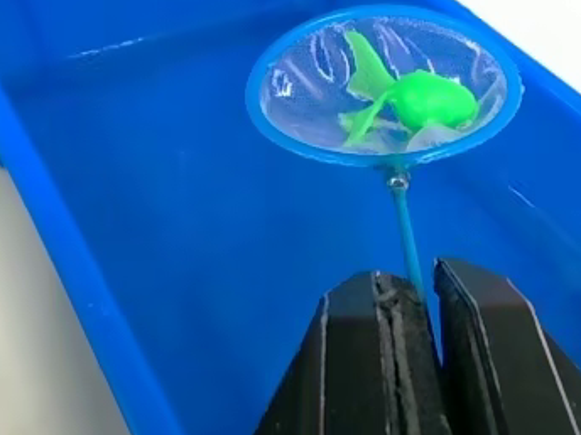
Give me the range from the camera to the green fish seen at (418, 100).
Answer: roughly 18.2 cm
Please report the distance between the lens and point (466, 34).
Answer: roughly 19.6 cm
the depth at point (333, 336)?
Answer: roughly 7.0 cm
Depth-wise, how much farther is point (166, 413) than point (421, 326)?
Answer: roughly 8.3 cm
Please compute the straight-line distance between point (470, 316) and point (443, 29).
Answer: roughly 14.6 cm
